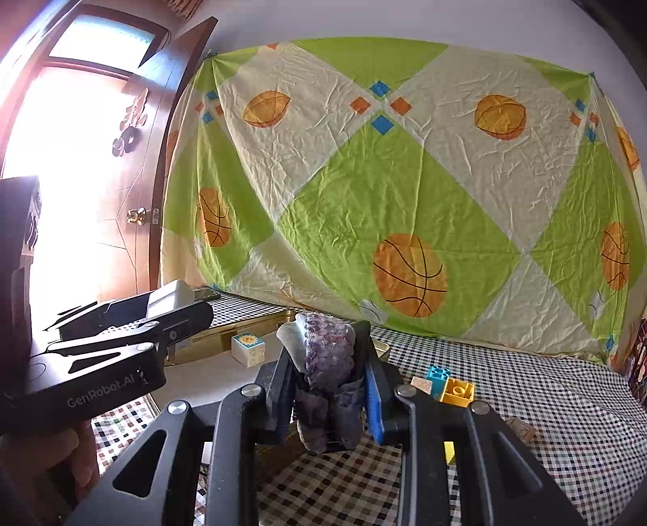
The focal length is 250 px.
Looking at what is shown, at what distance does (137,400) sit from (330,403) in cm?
24.8

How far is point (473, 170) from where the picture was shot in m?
0.39

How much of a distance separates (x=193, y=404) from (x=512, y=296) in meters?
0.55

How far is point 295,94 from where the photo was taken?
0.48 m

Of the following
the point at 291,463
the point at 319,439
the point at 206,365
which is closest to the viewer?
the point at 319,439

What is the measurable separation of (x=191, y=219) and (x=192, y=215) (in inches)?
0.59

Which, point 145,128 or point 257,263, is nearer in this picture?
point 257,263

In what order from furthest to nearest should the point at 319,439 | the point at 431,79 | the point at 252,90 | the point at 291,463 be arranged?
the point at 252,90 > the point at 431,79 > the point at 291,463 > the point at 319,439

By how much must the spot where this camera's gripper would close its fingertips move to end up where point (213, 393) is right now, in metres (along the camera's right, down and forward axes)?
(-0.127, 0.092, 0.108)

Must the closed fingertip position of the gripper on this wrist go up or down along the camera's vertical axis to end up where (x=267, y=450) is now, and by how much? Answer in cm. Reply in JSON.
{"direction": "down", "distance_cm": 8.4}

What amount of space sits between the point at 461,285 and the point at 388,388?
42.0 cm

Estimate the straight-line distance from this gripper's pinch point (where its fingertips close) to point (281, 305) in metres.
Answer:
0.48

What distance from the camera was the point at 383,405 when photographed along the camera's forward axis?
7.2 centimetres

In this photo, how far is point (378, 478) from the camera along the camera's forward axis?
0.516 feet

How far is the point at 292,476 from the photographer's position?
0.507 ft

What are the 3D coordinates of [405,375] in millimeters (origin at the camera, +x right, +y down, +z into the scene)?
(119, 146, 341)

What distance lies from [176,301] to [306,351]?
0.342 ft

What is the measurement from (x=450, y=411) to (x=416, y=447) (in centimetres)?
2.4

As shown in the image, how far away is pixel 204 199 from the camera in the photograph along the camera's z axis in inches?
23.60

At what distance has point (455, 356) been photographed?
0.40 metres

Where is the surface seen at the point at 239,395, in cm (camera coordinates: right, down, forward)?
(-2.9, 3.9, 7.3)

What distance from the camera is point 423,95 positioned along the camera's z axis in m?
0.39

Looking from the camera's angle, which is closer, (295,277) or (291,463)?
(291,463)

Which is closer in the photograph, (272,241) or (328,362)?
(328,362)

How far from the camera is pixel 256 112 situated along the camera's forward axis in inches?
20.44

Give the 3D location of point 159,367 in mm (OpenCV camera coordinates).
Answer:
(-68, 36, 80)

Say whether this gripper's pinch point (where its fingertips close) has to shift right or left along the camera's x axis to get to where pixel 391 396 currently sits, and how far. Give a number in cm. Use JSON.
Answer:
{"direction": "right", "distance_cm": 2.1}
